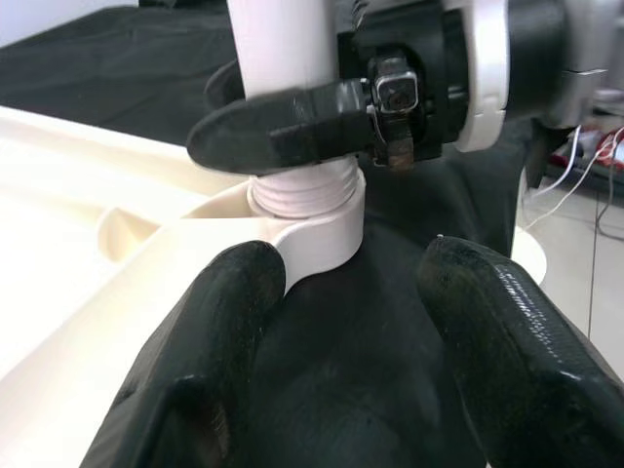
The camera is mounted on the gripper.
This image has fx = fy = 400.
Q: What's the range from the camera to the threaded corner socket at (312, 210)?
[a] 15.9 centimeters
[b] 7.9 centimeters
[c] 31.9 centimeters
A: a
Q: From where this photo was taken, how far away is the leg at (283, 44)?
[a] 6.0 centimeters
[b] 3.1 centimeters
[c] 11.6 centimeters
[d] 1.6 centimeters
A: c
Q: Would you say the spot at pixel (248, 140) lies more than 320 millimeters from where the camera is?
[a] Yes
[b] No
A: b
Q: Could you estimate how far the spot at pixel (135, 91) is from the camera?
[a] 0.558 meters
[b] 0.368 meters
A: b
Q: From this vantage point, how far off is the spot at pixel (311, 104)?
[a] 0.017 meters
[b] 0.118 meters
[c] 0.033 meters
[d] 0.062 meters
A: b
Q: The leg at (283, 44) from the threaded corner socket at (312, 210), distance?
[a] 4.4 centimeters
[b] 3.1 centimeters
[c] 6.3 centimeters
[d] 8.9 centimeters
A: c
